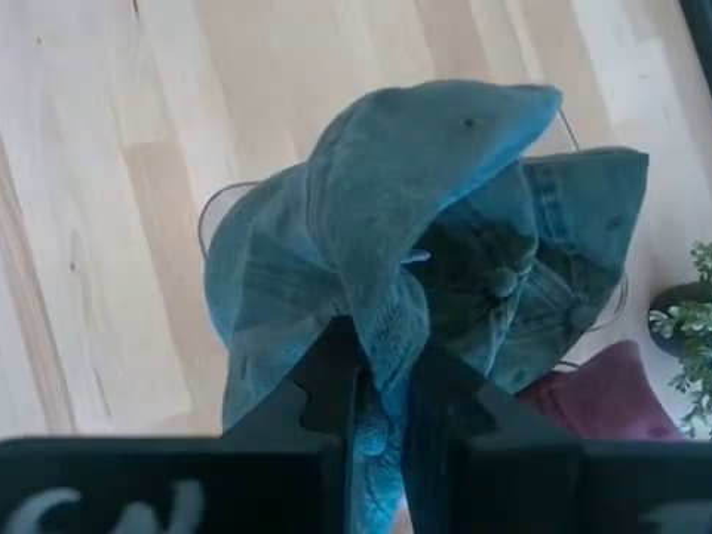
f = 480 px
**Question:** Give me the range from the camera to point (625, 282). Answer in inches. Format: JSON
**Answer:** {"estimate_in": 17.6}

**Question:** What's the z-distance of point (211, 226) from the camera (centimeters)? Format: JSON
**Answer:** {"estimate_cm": 40.5}

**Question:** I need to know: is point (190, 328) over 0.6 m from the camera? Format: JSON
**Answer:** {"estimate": false}

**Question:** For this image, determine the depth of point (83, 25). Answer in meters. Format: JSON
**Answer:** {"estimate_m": 0.402}

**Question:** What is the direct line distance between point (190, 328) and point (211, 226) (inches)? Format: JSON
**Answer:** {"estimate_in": 3.5}

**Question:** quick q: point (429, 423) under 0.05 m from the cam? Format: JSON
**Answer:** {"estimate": false}

